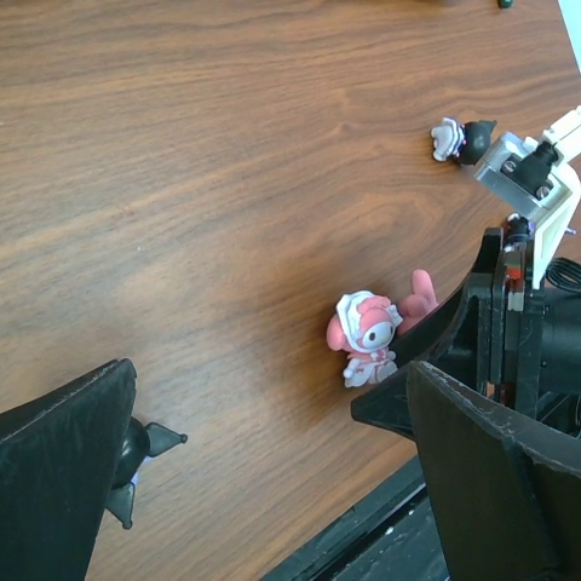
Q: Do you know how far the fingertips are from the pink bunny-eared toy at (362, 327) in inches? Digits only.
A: 6.3
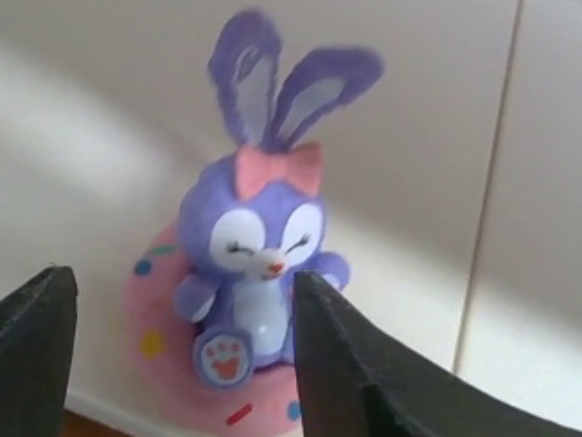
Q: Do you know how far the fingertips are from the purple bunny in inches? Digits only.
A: 0.9
